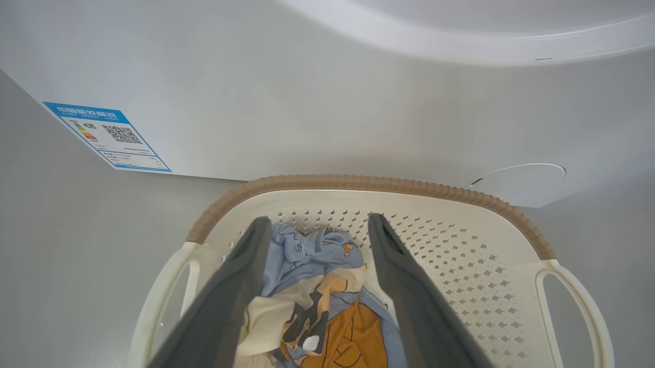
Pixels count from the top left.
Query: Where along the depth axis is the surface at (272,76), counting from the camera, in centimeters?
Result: 16.9 centimeters
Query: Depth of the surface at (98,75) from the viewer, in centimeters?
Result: 16.7 centimeters
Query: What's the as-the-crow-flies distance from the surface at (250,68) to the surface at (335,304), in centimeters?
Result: 21.8 centimeters
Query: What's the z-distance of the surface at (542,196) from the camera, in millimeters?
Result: 343 millimeters
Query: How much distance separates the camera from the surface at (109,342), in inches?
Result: 9.3 inches
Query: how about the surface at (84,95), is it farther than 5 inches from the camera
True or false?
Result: true
